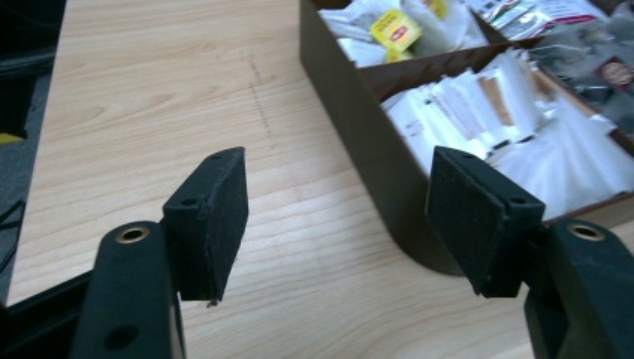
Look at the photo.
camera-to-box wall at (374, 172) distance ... 7 inches
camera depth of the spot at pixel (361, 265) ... 7 inches
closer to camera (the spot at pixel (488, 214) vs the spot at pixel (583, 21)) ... The spot at pixel (488, 214)
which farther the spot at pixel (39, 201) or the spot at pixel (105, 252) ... The spot at pixel (39, 201)
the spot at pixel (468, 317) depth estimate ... 7 inches
